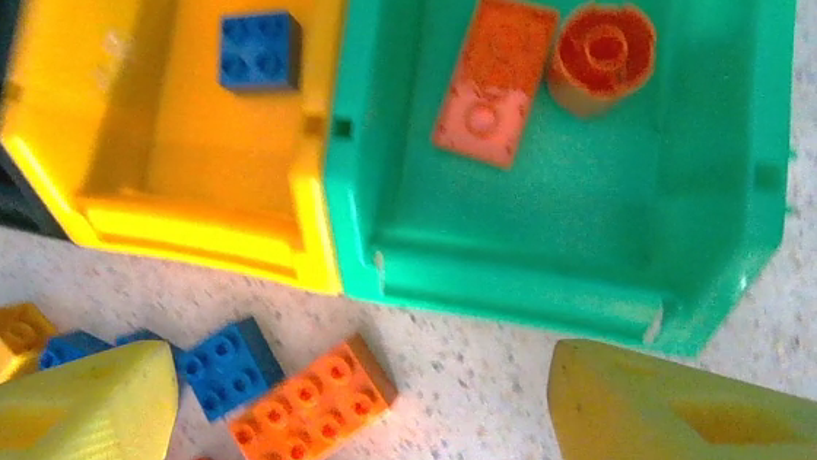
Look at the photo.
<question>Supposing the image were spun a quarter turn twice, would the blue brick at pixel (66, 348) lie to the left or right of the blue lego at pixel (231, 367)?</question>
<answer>right</answer>
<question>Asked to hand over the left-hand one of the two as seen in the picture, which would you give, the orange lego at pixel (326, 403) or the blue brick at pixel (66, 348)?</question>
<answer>the blue brick</answer>
